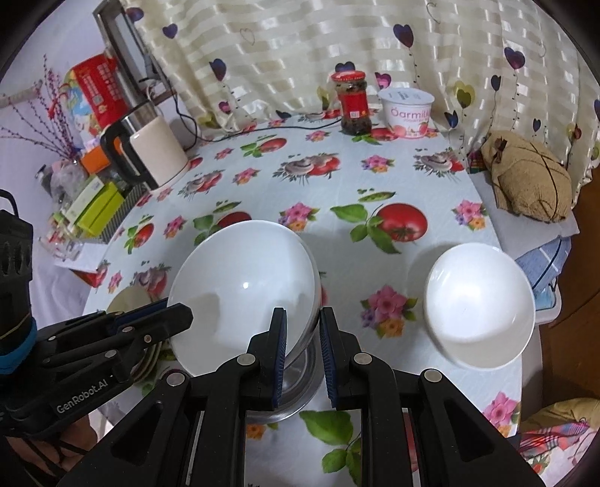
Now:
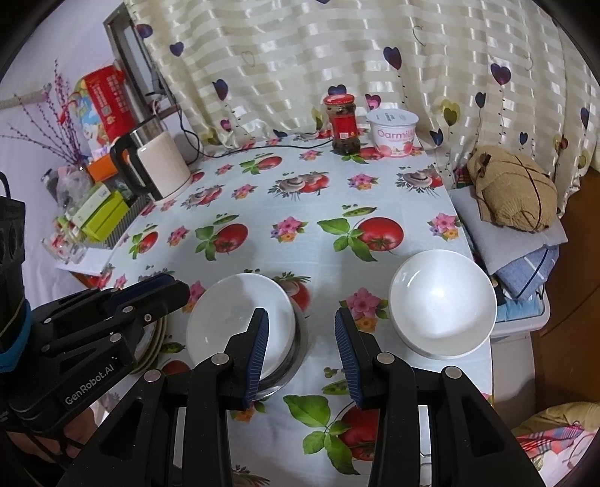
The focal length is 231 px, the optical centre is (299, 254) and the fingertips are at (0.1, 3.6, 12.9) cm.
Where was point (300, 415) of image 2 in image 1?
[319, 432]
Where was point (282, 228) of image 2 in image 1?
[291, 215]
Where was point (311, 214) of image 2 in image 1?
[322, 199]
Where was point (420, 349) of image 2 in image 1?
[452, 356]
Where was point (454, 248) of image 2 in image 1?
[482, 240]
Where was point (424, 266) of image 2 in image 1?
[458, 262]
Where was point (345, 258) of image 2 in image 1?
[364, 250]
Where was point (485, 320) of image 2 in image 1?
[522, 322]
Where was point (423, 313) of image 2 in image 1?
[454, 314]
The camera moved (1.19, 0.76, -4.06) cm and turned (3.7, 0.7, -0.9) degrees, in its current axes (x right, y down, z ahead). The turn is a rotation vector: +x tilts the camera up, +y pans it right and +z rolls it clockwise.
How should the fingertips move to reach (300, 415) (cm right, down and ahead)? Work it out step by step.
In image 1: (319, 432)
Lens distortion: too large to triangulate
Depth ≈ 19.2 cm
Right of the camera ≈ 0.1 cm
Down from the camera ≈ 16.2 cm
Offset = (right, down, depth) - fingertips = (0.1, 16.2, 19.2) - (0.1, 3.6, 12.9) = (0.0, 12.6, 6.3) cm
Between the fingers? no
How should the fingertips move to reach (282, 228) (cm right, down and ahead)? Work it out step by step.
In image 1: (291, 215)
Lens distortion: small
Without the rotation = (291, 215) rotated by (-3.7, -0.7, 0.9) degrees = (289, 230)
Shift in x = 289 - 282 = 7 px, too small to triangulate
Depth ≈ 36.7 cm
Right of the camera = (x - centre x) · depth / focal length = (282 - 299) · 36.7 / 231 = -2.7 cm
Down from the camera = (y - centre y) · depth / focal length = (228 - 254) · 36.7 / 231 = -4.1 cm
Offset = (right, down, depth) - fingertips = (-2.7, -4.1, 36.7) - (0.1, 3.6, 12.9) = (-2.8, -7.7, 23.8) cm
Between the fingers? no
